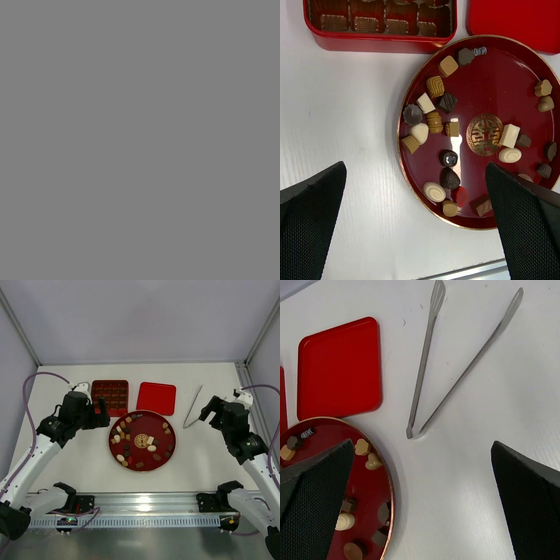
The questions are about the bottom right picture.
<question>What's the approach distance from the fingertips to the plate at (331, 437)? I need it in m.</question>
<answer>around 0.159m</answer>
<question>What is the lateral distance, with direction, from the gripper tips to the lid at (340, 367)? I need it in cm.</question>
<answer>left: 16.4cm</answer>
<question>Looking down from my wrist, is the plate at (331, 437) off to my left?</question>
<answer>yes</answer>
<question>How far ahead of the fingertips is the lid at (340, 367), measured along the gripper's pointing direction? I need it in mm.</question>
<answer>around 278mm</answer>
